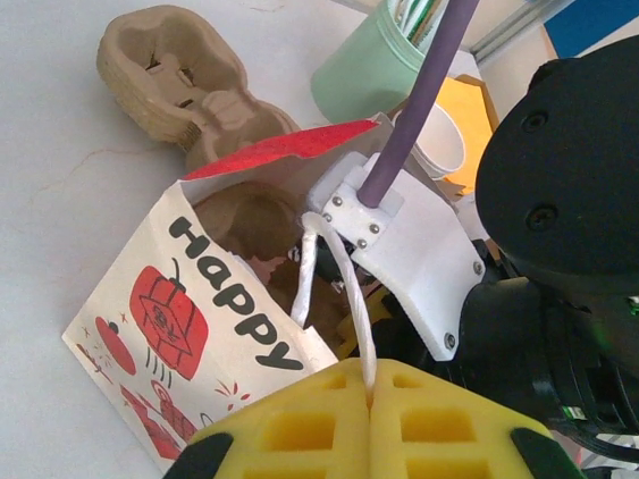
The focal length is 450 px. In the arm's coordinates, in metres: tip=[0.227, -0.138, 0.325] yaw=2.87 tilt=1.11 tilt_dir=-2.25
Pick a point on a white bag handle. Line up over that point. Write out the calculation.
White bag handle: at (316, 226)
Going straight down, the gripper lands at: (93, 443)
Offset right in the image: about 0.006 m
Offset up in the image: about 0.056 m
Image right, in the arm's axes = (cos(yaw), sin(yaw)) = (cos(2.87), sin(2.87)) = (-0.963, 0.268)
Image up, in the arm's axes = (-sin(yaw), cos(yaw)) = (-0.268, -0.963)
Move = offset right * image right + offset up * image up = 0.006 * (-0.963, 0.268) + 0.056 * (-0.268, -0.963) = (-0.021, -0.052) m
Goal = tip + move = (0.227, -0.138) + (-0.021, -0.052) = (0.206, -0.190) m
Distance to move = sqrt((-0.021)^2 + (-0.052)^2) = 0.056 m
Lined up to begin with (within 0.02 m)? 0.056 >= 0.02, so no
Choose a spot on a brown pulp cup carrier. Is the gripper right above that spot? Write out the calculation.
Brown pulp cup carrier: at (175, 76)
Going straight down, the gripper lands at: (93, 443)
Offset right in the image: about -0.021 m (as if seen from straight overhead; perspective puts the point's pixel right of the landing spot)
Offset up in the image: about 0.306 m
Image right, in the arm's axes = (cos(yaw), sin(yaw)) = (cos(2.87), sin(2.87)) = (-0.963, 0.268)
Image up, in the arm's axes = (-sin(yaw), cos(yaw)) = (-0.268, -0.963)
Move = offset right * image right + offset up * image up = -0.021 * (-0.963, 0.268) + 0.306 * (-0.268, -0.963) = (-0.062, -0.300) m
Goal = tip + move = (0.227, -0.138) + (-0.062, -0.300) = (0.165, -0.438) m
Distance to move = sqrt((-0.062)^2 + (-0.300)^2) = 0.306 m
Lined up (within 0.02 m)? 0.306 >= 0.02, so no
